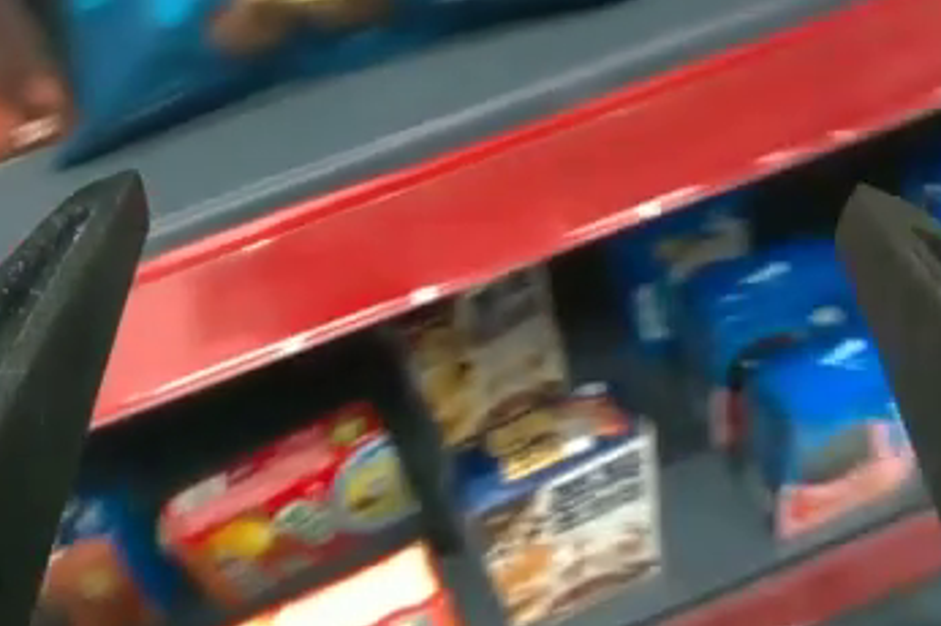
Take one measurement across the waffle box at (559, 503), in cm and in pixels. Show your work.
True span: about 11.0 cm
Endpoints: (474, 537), (654, 466)
Apparent span = sqrt((654 - 474)^2 + (537 - 466)^2) = 193 px
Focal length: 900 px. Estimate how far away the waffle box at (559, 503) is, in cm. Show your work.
Distance from the camera = focal length * true span / apparent span = 900 * 11.0 / 193 = 51.3 cm
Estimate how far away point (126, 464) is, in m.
0.652
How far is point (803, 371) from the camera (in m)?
0.523
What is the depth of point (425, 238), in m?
0.273
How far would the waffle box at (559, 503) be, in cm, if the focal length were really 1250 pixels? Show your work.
Distance from the camera = focal length * true span / apparent span = 1250 * 11.0 / 193 = 71.2 cm
